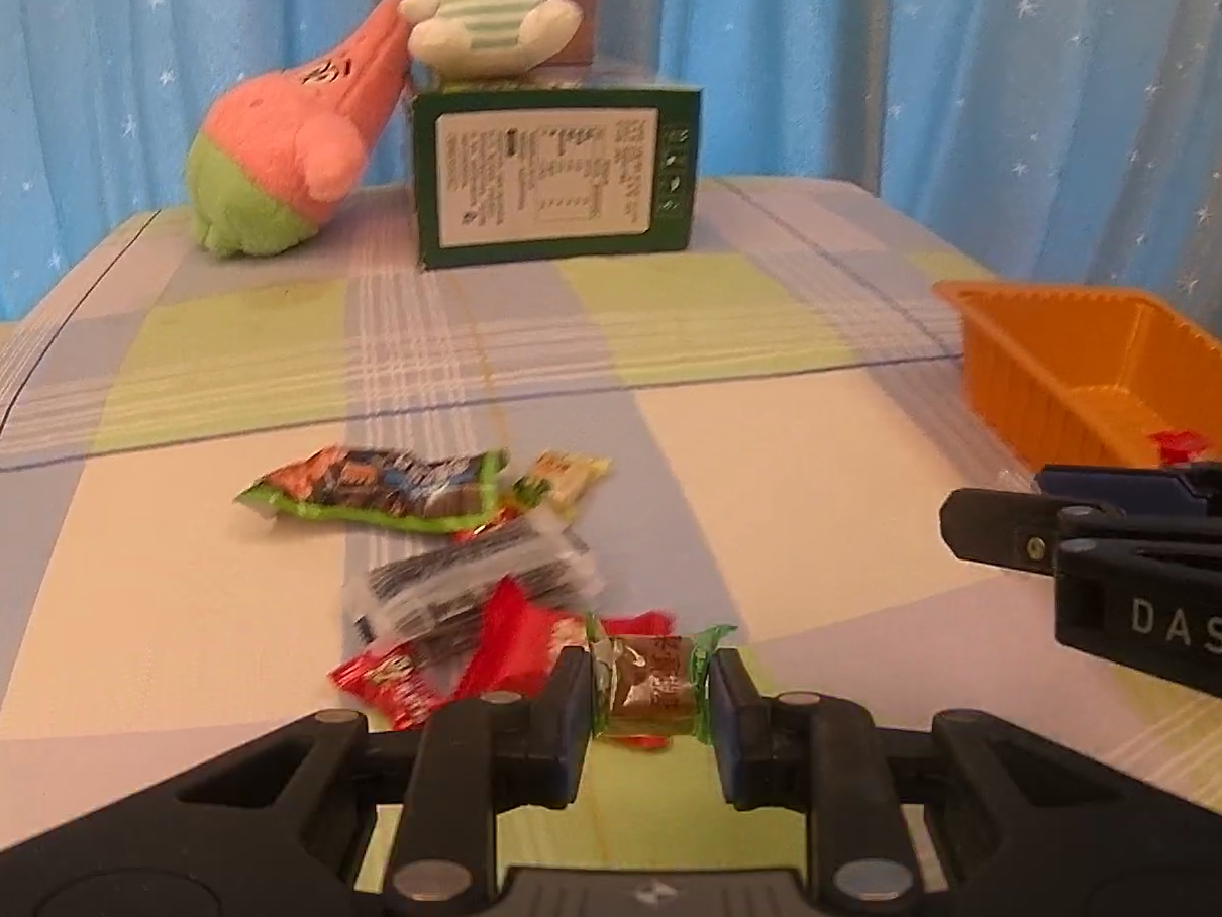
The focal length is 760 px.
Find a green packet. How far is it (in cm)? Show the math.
Position in the image: (384, 487)
Edges: (371, 524), (373, 448)
Apparent size = √((373 − 371)² + (524 − 448)²) = 76 px
Physical size ≈ 3.0 cm
Depth = focal length × physical size ÷ apparent size = 760 × 3.0 ÷ 76 = 30.0 cm
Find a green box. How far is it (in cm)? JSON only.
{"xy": [558, 159], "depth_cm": 47.5}
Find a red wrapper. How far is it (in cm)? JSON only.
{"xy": [524, 637], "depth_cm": 22.5}
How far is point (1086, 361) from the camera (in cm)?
43.9
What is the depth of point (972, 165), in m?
0.83
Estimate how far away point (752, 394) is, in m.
0.40
